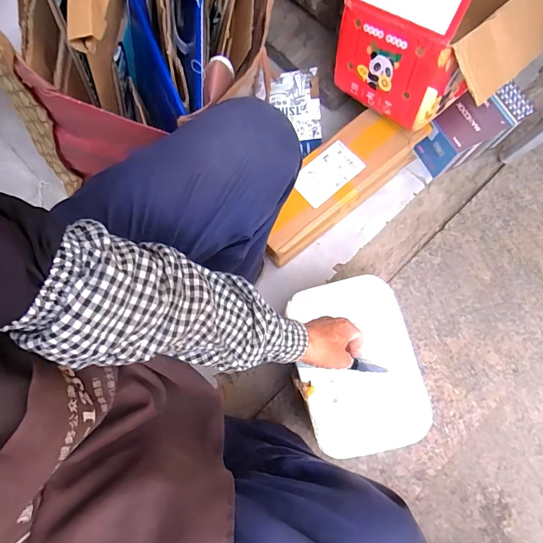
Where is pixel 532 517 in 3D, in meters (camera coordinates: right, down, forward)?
(0.440, 0.413, 0.635)

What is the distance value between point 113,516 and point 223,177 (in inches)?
12.26

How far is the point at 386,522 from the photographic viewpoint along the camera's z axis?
0.990 ft

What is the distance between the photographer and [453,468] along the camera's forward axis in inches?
26.08

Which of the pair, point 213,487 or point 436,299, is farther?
point 436,299

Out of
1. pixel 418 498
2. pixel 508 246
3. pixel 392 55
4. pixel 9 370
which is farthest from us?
pixel 508 246

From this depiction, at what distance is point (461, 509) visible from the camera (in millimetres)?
650

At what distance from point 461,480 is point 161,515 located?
56.7cm

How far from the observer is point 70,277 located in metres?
0.254

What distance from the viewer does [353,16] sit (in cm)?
58.7

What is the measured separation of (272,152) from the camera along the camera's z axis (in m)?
0.360

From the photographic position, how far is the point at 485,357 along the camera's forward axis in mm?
704

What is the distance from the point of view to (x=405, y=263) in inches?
30.07

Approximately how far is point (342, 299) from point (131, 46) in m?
0.481

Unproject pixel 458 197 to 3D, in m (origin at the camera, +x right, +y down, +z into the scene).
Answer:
(0.389, -0.154, 0.785)

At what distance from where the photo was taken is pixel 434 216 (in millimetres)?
780

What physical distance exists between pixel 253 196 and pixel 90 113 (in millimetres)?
212

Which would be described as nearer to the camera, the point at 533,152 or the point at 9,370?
the point at 9,370

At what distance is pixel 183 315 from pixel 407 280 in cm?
55.0

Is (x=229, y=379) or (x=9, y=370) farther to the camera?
(x=229, y=379)

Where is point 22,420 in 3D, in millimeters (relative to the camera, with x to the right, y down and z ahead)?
(-198, 119, 301)

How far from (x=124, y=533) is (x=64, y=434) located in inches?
3.75

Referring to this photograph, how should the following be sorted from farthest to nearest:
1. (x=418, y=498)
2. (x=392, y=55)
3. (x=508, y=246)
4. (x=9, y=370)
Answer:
1. (x=508, y=246)
2. (x=418, y=498)
3. (x=392, y=55)
4. (x=9, y=370)
